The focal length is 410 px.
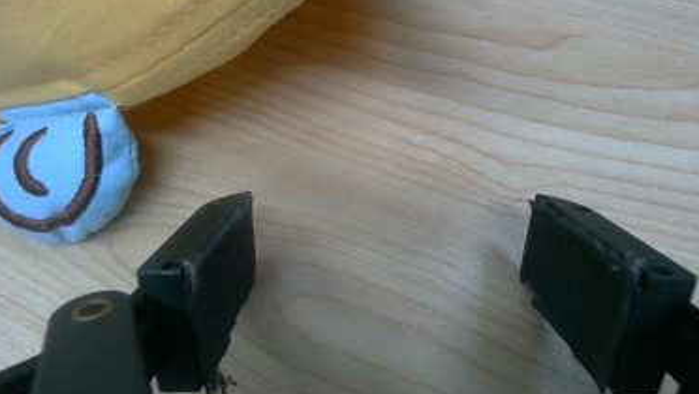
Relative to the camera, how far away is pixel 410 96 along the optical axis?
0.445 ft

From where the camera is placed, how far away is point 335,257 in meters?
0.108

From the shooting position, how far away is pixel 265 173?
121 millimetres

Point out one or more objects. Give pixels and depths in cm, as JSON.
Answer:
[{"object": "blue ear", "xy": [53, 173], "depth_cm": 9.7}]

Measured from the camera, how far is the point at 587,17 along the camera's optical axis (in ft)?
0.511

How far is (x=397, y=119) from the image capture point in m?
0.131

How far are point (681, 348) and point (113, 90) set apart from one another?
0.392 ft

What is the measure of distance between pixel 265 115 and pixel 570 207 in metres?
0.091

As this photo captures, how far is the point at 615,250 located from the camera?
0.218 ft

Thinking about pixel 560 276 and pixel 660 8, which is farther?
pixel 660 8

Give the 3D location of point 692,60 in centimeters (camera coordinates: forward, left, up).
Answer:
(14.4, -12.1, 4.8)

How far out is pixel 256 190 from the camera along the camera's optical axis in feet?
0.386

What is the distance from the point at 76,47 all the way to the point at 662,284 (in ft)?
0.375

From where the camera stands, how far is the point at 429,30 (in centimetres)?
15.2

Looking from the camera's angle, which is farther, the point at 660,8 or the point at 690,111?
the point at 660,8

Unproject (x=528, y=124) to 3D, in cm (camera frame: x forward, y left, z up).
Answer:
(13.0, -5.7, 2.3)

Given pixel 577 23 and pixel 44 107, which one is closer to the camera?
pixel 44 107

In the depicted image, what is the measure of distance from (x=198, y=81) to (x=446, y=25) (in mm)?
92
